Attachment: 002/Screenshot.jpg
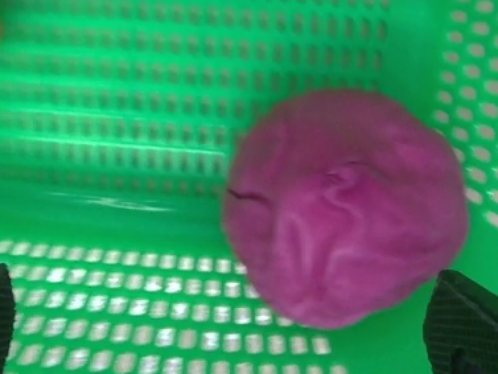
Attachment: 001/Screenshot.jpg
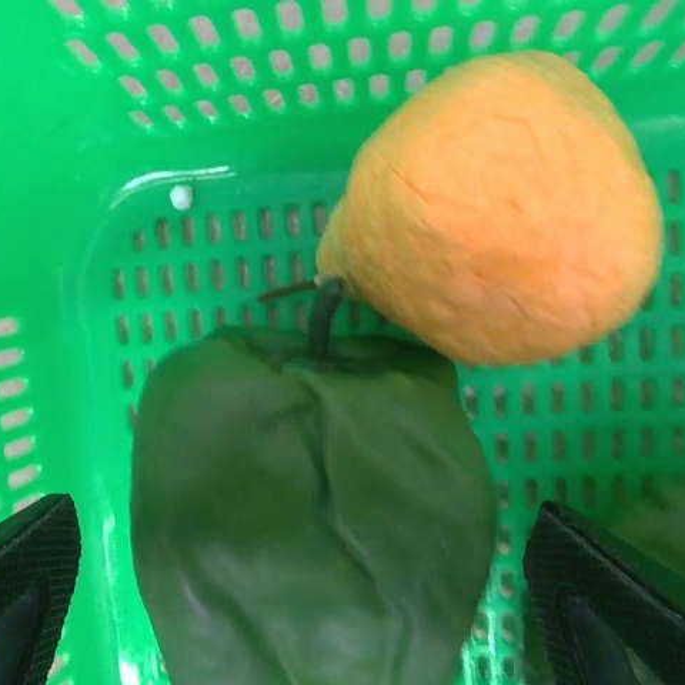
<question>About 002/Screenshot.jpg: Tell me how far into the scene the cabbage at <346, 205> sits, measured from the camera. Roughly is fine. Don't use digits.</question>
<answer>fourteen centimetres</answer>
